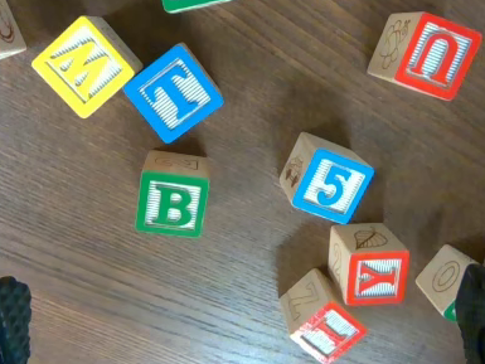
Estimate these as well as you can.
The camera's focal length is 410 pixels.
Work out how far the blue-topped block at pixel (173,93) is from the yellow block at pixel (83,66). Roughly 1.5 in in a straight line.
